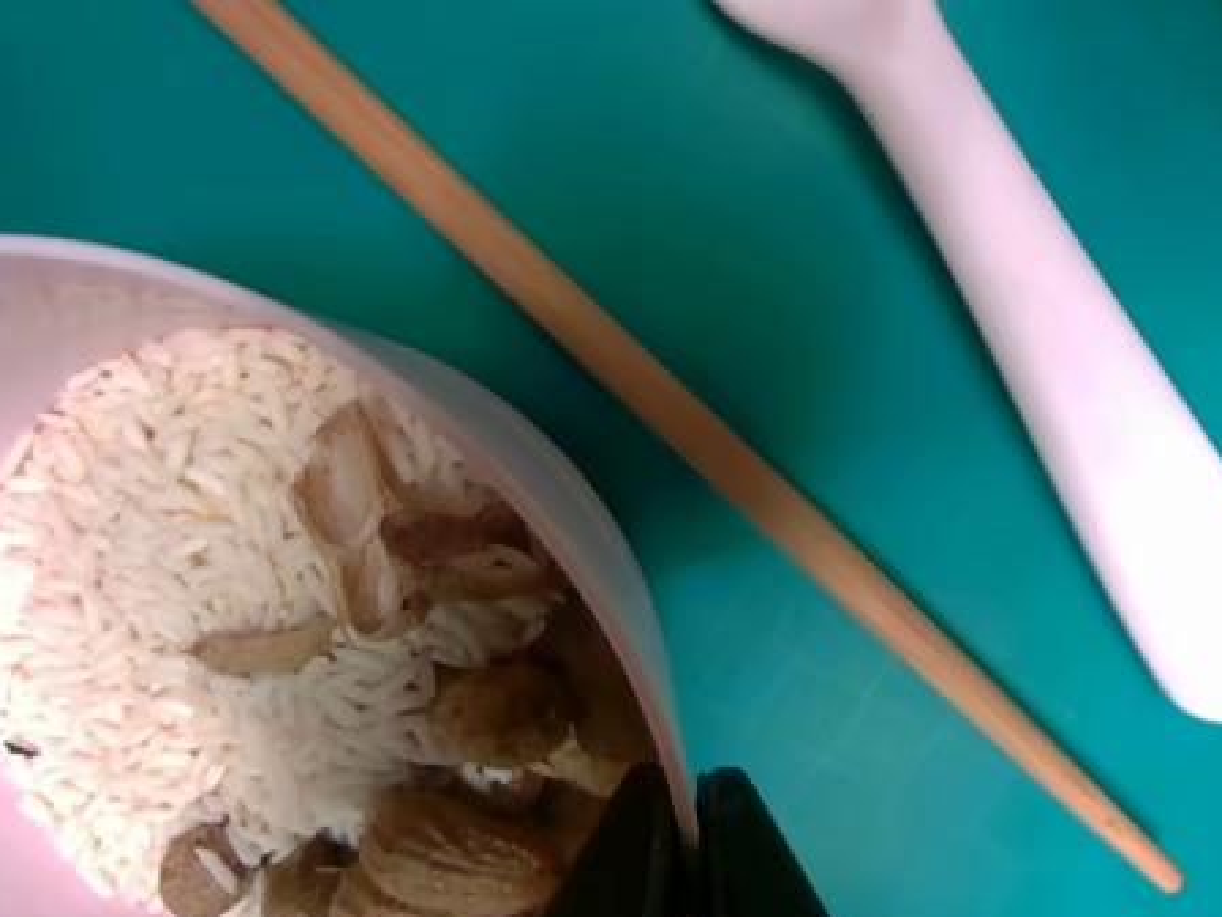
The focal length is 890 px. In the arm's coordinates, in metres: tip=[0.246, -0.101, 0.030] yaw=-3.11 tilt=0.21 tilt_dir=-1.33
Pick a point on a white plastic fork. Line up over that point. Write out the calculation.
White plastic fork: pixel (1196, 575)
Spot straight below the gripper: (693, 652)
Gap right in the picture ≈ 0.070 m
Gap up in the picture ≈ 0.016 m
Picture right, in the arm's axes = (cos(yaw), sin(yaw)) = (cos(-3.11), sin(-3.11)) = (-1.000, -0.032)
Picture up, in the arm's axes = (-sin(yaw), cos(yaw)) = (0.032, -1.000)
Move = gap right × picture right + gap up × picture up = 0.070 × (-1.000, -0.032) + 0.016 × (0.032, -1.000) = (-0.069, -0.018) m
Goal = tip + move = (0.246, -0.101) + (-0.069, -0.018) = (0.177, -0.119) m
Length of the move = √((-0.069)² + (-0.018)²) = 0.071 m
Lined up before the move (within 0.02 m)? 0.071 ≥ 0.02, so no
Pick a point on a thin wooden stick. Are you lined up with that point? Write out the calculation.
Thin wooden stick: pixel (883, 602)
Spot straight below the gripper: (693, 652)
Gap right in the picture ≈ 0.027 m
Gap up in the picture ≈ 0.009 m
Picture right, in the arm's axes = (cos(yaw), sin(yaw)) = (cos(-3.11), sin(-3.11)) = (-1.000, -0.032)
Picture up, in the arm's axes = (-sin(yaw), cos(yaw)) = (0.032, -1.000)
Move = gap right × picture right + gap up × picture up = 0.027 × (-1.000, -0.032) + 0.009 × (0.032, -1.000) = (-0.027, -0.010) m
Goal = tip + move = (0.246, -0.101) + (-0.027, -0.010) = (0.219, -0.111) m
Length of the move = √((-0.027)² + (-0.010)²) = 0.029 m
Lined up (within 0.02 m)? 0.029 ≥ 0.02, so no
